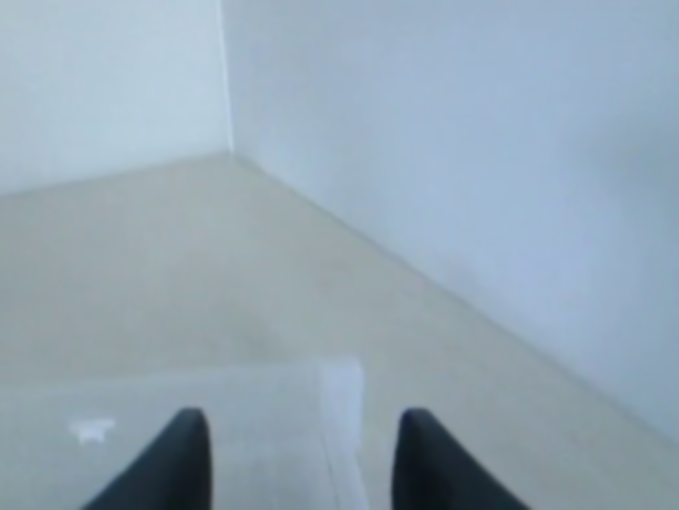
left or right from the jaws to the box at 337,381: right
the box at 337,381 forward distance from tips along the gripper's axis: 284 millimetres
